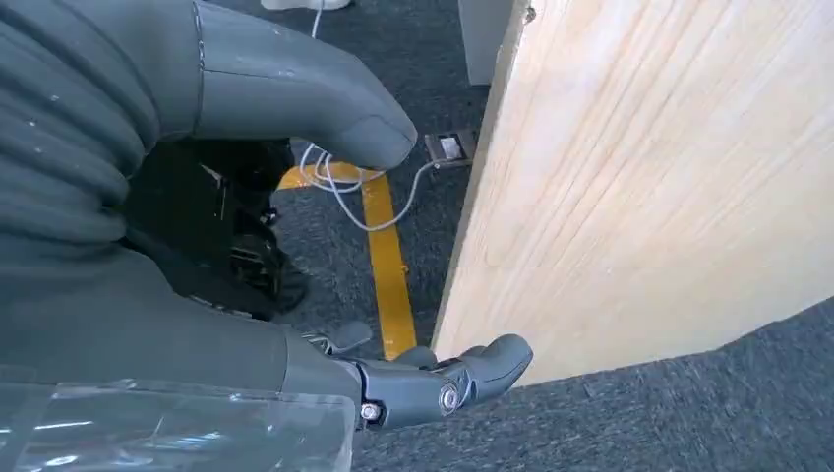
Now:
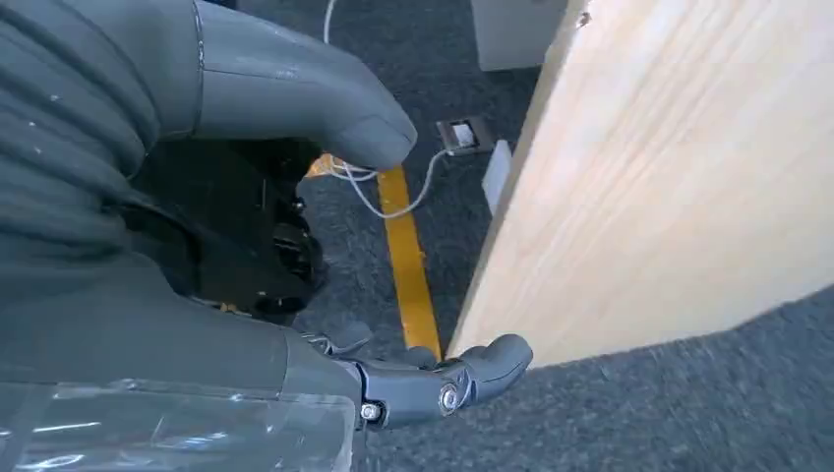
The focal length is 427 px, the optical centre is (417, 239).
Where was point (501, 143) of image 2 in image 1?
hidden
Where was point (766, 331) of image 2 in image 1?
[754, 351]
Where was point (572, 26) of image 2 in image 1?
[520, 22]
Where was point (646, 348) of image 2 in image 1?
[632, 367]
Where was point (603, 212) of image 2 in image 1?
[573, 225]
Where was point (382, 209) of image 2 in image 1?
[365, 222]
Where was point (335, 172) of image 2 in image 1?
[319, 183]
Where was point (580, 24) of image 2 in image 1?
[527, 20]
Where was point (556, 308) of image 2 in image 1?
[533, 325]
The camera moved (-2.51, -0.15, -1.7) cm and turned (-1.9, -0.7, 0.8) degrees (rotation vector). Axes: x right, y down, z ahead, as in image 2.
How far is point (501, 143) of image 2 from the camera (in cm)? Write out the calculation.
Same point in image 1: hidden, so can't triangulate
Depth by eye ≈ 96.7 cm
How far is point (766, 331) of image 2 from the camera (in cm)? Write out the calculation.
Same point in image 1: (754, 351)
Lens distortion: small
Without the rotation = (754, 351) rotated by (1.9, 0.7, -0.8) degrees = (761, 332)
Disparity in x = 761 - 766 = -5 px, too small to triangulate
Depth by eye ≈ 89.5 cm
